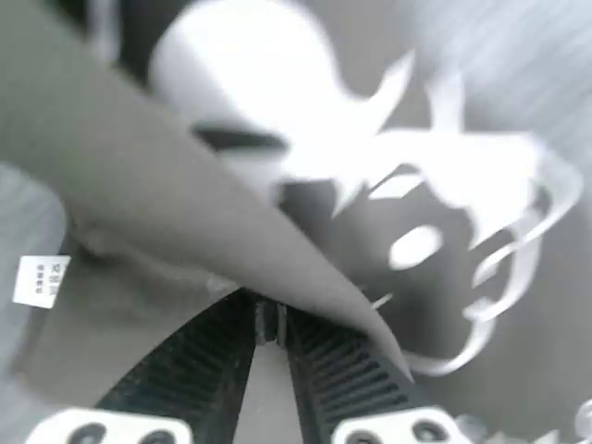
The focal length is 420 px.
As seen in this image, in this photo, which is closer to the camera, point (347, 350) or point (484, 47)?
point (347, 350)

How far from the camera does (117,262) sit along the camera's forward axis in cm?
12.9

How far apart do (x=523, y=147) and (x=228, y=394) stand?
0.374 feet

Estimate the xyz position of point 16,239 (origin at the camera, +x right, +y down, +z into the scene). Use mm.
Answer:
(-91, 5, 132)

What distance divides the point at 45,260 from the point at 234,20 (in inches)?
3.73

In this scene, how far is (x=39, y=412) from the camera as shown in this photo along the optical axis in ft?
0.484

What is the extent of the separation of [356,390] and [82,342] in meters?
0.095

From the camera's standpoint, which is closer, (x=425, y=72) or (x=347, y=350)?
(x=347, y=350)

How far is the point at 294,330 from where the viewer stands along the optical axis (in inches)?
4.32

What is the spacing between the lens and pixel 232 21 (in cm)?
11.7

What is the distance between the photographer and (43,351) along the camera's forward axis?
137mm

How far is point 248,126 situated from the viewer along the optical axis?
0.125m

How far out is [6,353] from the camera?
141 mm

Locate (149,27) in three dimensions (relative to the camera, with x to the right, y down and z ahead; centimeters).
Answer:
(-4.3, -5.4, 11.6)

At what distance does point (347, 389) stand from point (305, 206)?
0.200 ft

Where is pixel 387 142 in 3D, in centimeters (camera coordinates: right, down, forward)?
(2.6, -2.5, 13.0)

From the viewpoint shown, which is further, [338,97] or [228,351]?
[338,97]

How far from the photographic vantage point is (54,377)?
5.39 inches

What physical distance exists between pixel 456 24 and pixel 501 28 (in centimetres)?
1.4

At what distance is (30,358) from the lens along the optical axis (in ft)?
0.459
